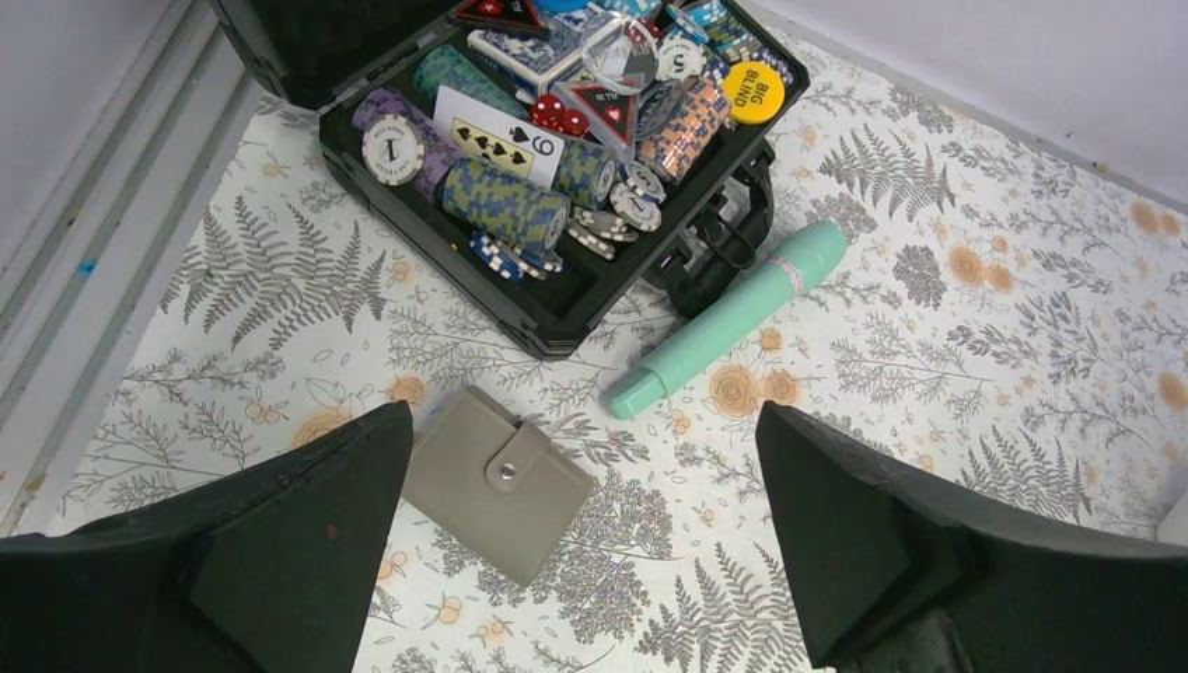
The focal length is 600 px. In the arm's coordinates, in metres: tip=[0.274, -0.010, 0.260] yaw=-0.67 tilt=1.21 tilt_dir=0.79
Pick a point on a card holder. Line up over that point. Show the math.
Card holder: at (492, 484)
Spot straight below the gripper: (478, 491)
Offset right in the picture: about 0.008 m
Offset up in the picture: about 0.003 m
Picture right, in the arm's axes = (cos(yaw), sin(yaw)) = (cos(-0.67), sin(-0.67)) = (0.784, -0.621)
Picture up, in the arm's axes = (-sin(yaw), cos(yaw)) = (0.621, 0.784)
Move = offset right * picture right + offset up * picture up = 0.008 * (0.784, -0.621) + 0.003 * (0.621, 0.784) = (0.008, -0.003) m
Goal = tip + move = (0.274, -0.010) + (0.008, -0.003) = (0.282, -0.013) m
Length of the move = sqrt(0.008^2 + (-0.003)^2) = 0.009 m
Lined up already (within 0.02 m)? 0.009 < 0.02, so yes
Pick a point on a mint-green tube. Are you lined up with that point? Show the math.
Mint-green tube: at (806, 258)
Spot straight below the gripper: (478, 491)
Offset right in the picture: about 0.228 m
Offset up in the picture: about 0.174 m
Picture right, in the arm's axes = (cos(yaw), sin(yaw)) = (cos(-0.67), sin(-0.67)) = (0.784, -0.621)
Picture up, in the arm's axes = (-sin(yaw), cos(yaw)) = (0.621, 0.784)
Move = offset right * picture right + offset up * picture up = 0.228 * (0.784, -0.621) + 0.174 * (0.621, 0.784) = (0.287, -0.005) m
Goal = tip + move = (0.274, -0.010) + (0.287, -0.005) = (0.561, -0.015) m
Length of the move = sqrt(0.287^2 + (-0.005)^2) = 0.287 m
Lined up (within 0.02 m)? 0.287 >= 0.02, so no
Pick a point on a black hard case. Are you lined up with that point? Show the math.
Black hard case: at (324, 49)
Spot straight below the gripper: (478, 491)
Offset right in the picture: about -0.112 m
Offset up in the picture: about 0.240 m
Picture right, in the arm's axes = (cos(yaw), sin(yaw)) = (cos(-0.67), sin(-0.67)) = (0.784, -0.621)
Picture up, in the arm's axes = (-sin(yaw), cos(yaw)) = (0.621, 0.784)
Move = offset right * picture right + offset up * picture up = -0.112 * (0.784, -0.621) + 0.240 * (0.621, 0.784) = (0.061, 0.258) m
Goal = tip + move = (0.274, -0.010) + (0.061, 0.258) = (0.335, 0.248) m
Length of the move = sqrt(0.061^2 + 0.258^2) = 0.265 m
Lined up (within 0.02 m)? 0.265 >= 0.02, so no
